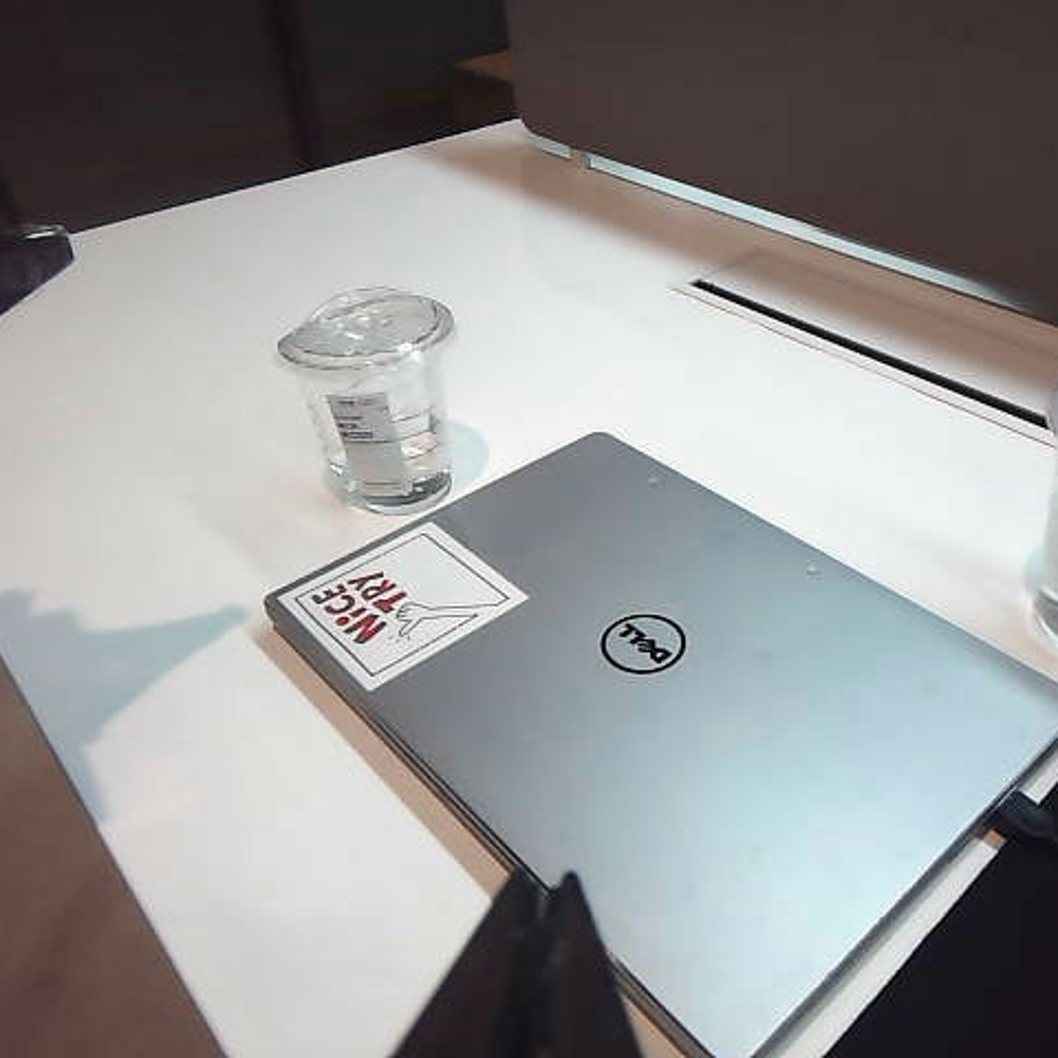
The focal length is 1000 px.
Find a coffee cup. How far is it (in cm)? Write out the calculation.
Location: (371, 397)
Edges: (363, 505), (366, 289)
Apparent span = sqrt((366 - 363)**2 + (505 - 289)**2) = 216 px
True span ~ 12.4 cm
Distance from the camera = focal length * true span / apparent span = 1000 * 12.4 / 216 = 57.4 cm
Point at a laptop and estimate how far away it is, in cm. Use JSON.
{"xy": [675, 706], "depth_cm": 44.0}
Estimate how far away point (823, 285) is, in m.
0.842
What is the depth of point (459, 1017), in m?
0.079
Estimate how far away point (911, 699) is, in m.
0.438
